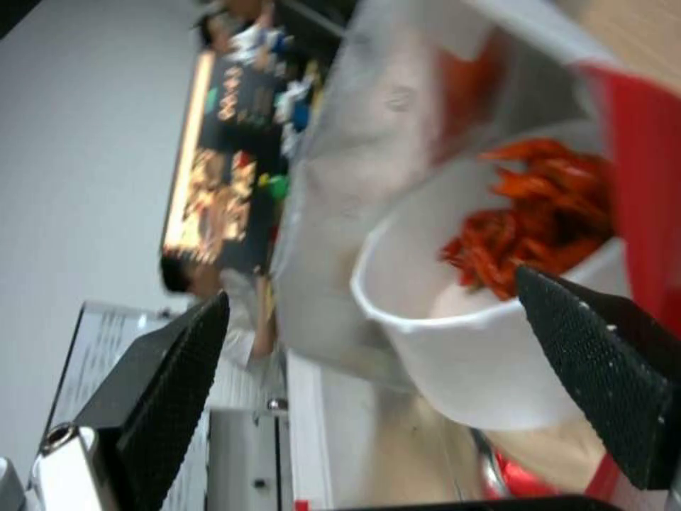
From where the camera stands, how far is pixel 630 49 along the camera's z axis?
0.379 metres

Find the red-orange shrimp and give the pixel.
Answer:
(539, 219)

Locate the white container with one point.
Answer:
(489,354)

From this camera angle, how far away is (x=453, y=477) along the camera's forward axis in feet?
1.605

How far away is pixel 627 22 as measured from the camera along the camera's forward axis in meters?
0.384

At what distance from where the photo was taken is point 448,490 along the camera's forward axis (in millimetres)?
493

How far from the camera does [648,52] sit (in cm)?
36.3

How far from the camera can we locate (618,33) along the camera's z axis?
0.392 metres
